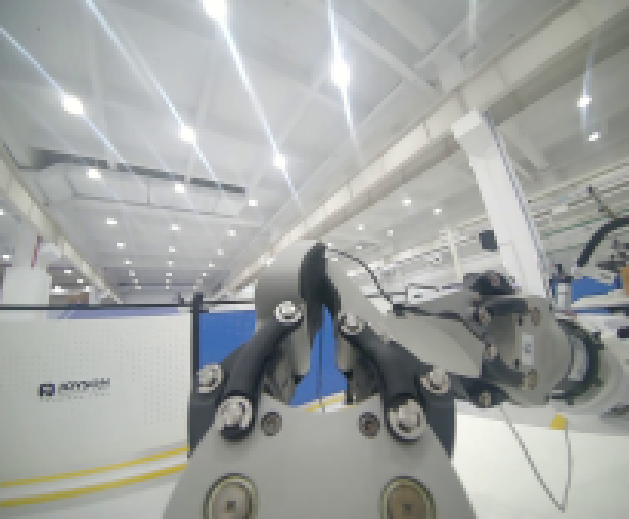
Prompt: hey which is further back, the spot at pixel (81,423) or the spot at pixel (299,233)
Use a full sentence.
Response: As for the spot at pixel (81,423) and the spot at pixel (299,233), the farther away is the spot at pixel (299,233).

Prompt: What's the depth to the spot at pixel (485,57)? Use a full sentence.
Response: The estimated depth of the spot at pixel (485,57) from the camera is 252 centimeters.

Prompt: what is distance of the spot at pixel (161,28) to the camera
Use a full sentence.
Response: Measured from the camera, the spot at pixel (161,28) is 211 centimeters away.

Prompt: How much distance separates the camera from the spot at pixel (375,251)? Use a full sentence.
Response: The camera sees the spot at pixel (375,251) at a depth of 647 centimeters.

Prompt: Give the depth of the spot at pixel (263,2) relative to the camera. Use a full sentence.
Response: Seen from the camera, the spot at pixel (263,2) lies at a depth of 208 centimeters.

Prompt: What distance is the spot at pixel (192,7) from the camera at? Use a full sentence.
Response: The camera is separated from the spot at pixel (192,7) by 201 centimeters.

